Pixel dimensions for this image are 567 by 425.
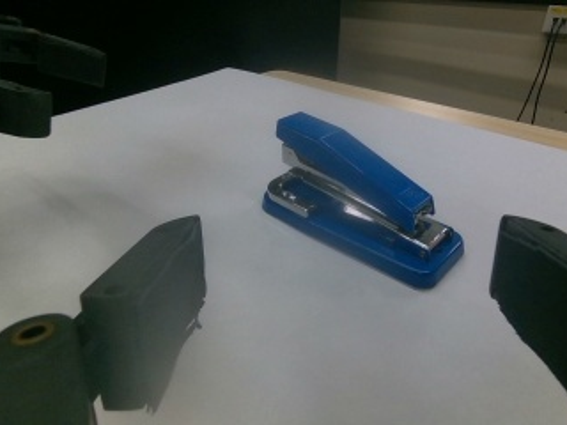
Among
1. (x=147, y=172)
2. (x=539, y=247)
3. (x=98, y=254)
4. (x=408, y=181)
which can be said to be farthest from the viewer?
(x=147, y=172)

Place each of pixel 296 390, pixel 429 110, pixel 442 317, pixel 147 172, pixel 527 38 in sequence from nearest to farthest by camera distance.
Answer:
pixel 296 390 < pixel 442 317 < pixel 147 172 < pixel 429 110 < pixel 527 38

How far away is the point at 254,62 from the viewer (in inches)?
40.95

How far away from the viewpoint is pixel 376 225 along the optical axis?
0.723 ft

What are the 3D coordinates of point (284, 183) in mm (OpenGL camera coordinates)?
(1, 20, -268)

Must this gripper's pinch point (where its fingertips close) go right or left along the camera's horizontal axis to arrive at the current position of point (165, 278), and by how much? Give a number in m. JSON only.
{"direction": "left", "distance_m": 0.040}

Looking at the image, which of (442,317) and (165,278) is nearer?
(165,278)

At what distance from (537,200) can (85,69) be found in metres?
0.322

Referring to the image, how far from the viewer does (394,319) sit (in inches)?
7.30

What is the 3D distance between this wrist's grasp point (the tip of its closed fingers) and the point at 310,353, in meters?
0.086

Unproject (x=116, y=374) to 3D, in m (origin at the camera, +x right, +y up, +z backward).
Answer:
(-0.028, -0.027, -0.067)

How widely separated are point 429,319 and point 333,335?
0.048 m

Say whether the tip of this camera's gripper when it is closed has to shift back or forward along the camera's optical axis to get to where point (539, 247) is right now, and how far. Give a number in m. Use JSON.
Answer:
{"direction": "back", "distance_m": 0.037}

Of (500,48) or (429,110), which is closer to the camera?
(429,110)

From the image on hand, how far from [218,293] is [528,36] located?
53.62 inches

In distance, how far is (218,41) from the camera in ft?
3.073

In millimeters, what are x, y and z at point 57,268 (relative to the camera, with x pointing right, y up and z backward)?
(-134, -33, -240)

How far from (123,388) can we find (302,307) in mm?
137

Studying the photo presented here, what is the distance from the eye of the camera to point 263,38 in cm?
103.1

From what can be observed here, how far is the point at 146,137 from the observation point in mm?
399

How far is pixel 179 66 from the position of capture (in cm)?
88.7

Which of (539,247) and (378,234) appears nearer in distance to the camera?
(539,247)

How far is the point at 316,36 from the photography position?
3.916 ft

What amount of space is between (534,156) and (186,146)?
0.311 m

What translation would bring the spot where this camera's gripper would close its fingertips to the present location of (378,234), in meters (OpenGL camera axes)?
(0.038, -0.006, -0.108)

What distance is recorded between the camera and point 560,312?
0.225 feet

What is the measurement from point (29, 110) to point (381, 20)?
4.879ft
